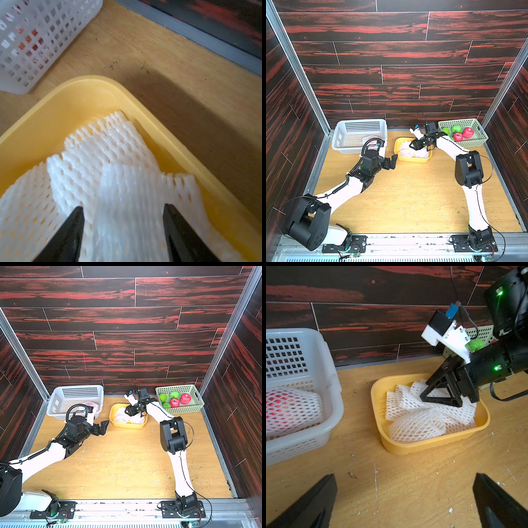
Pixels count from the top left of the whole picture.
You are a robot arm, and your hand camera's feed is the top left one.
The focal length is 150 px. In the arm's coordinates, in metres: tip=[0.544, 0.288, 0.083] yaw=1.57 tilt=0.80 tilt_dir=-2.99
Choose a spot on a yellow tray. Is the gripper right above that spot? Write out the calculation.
Yellow tray: at (89, 79)
Going straight down, the gripper lands at: (131, 200)
Gap right in the picture ≈ -0.030 m
Gap up in the picture ≈ 0.100 m
Picture right, in the arm's axes = (cos(yaw), sin(yaw)) = (cos(1.57), sin(1.57)) = (0.001, 1.000)
Picture up, in the arm's axes = (-sin(yaw), cos(yaw)) = (-1.000, 0.001)
Move = gap right × picture right + gap up × picture up = -0.030 × (0.001, 1.000) + 0.100 × (-1.000, 0.001) = (-0.100, -0.030) m
New position = tip + move = (0.544, 0.288) + (-0.100, -0.030) = (0.444, 0.258) m
Length of the move = √((-0.100)² + (-0.030)²) = 0.104 m
Lined up (within 0.02 m)? 0.104 ≥ 0.02, so no
